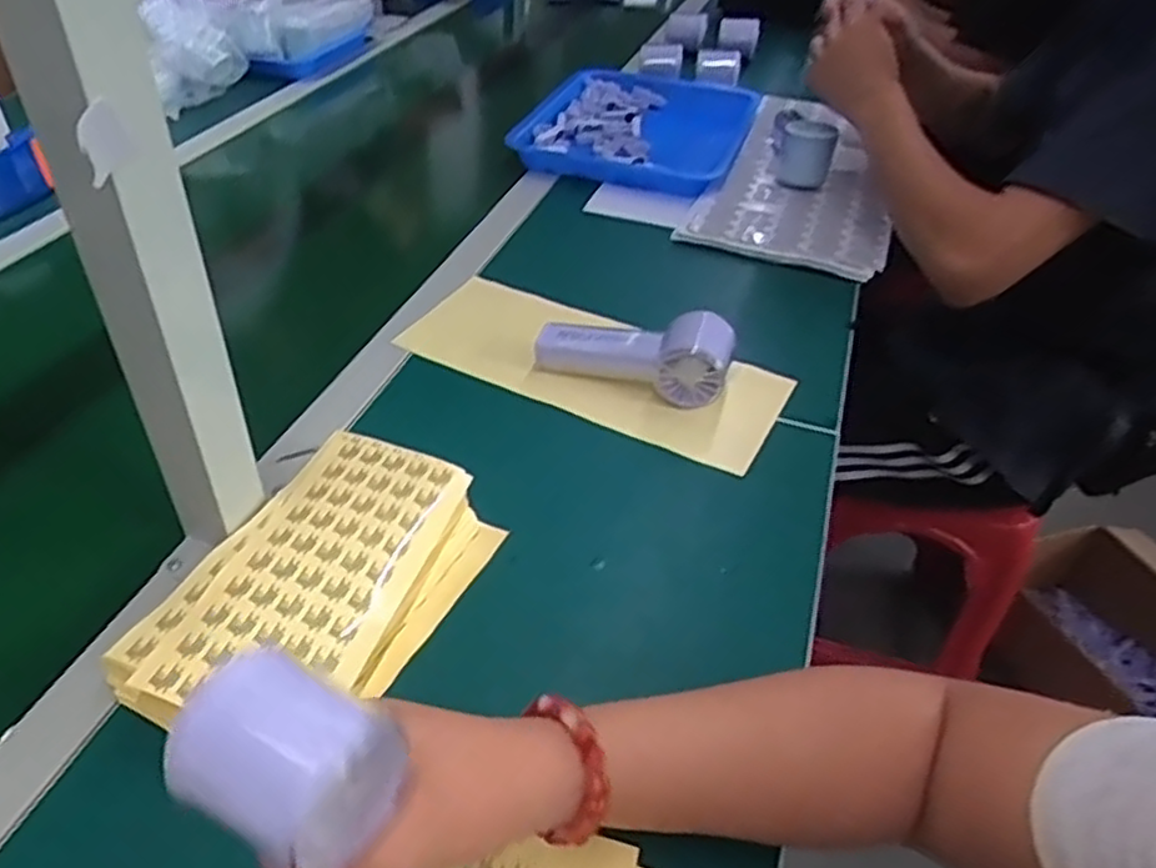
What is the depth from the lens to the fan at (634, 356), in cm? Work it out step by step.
Edge pixels: (535, 359), (731, 359)
Real span parallel to the image plane ≈ 16.1 cm
Span in the image = 731 − 535 = 196 px
Focal length ≈ 800 px
Distance from the camera = focal length × real span / span in the image = 800 × 16.1 / 196 = 65.7 cm
